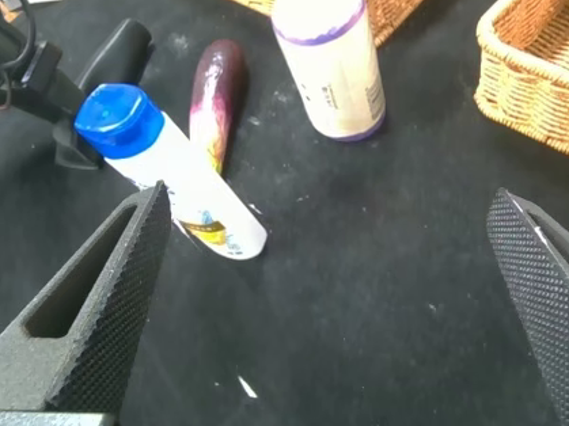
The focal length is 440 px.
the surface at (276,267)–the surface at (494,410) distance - 17.2 centimeters
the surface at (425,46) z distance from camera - 39.0 centimeters
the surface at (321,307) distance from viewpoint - 31.0 centimeters
